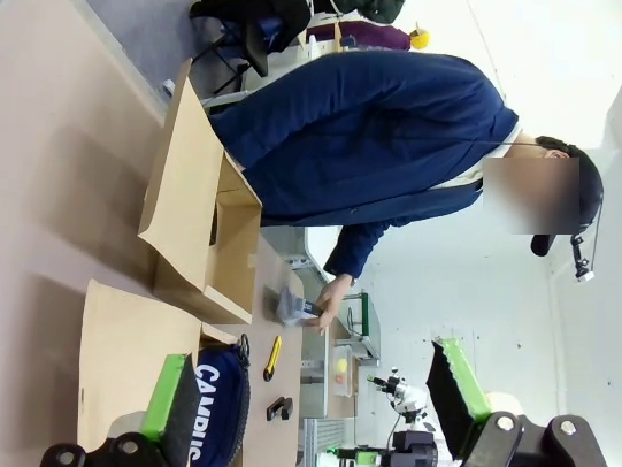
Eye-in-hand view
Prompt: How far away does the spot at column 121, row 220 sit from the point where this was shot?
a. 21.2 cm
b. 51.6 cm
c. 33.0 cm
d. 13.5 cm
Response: b. 51.6 cm

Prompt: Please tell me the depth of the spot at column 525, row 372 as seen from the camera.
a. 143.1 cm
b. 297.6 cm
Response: b. 297.6 cm

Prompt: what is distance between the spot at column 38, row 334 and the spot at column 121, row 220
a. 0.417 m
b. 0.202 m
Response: b. 0.202 m

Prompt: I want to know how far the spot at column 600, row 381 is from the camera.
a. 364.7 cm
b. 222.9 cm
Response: b. 222.9 cm

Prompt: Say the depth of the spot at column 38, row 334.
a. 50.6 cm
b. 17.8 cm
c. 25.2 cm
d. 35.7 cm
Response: d. 35.7 cm

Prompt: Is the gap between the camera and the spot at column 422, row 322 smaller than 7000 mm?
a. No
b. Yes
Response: b. Yes

